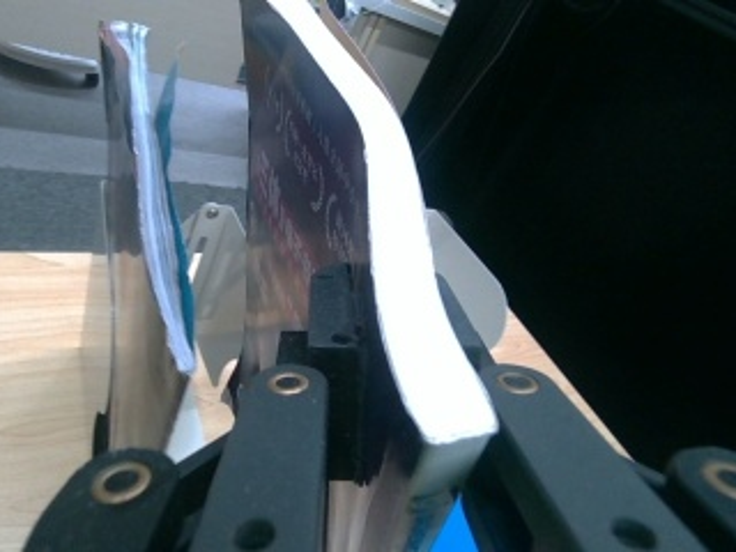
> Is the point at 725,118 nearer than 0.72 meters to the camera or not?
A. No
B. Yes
A
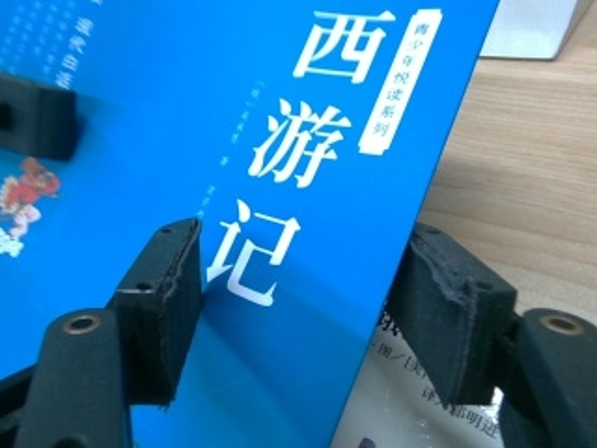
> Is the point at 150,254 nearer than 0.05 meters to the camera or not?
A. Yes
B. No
B
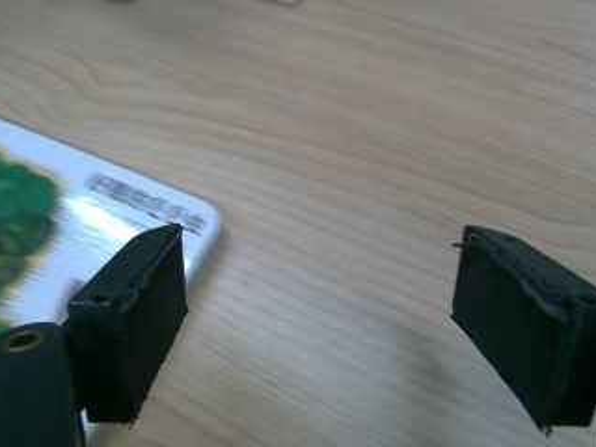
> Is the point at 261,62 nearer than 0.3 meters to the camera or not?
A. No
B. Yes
B
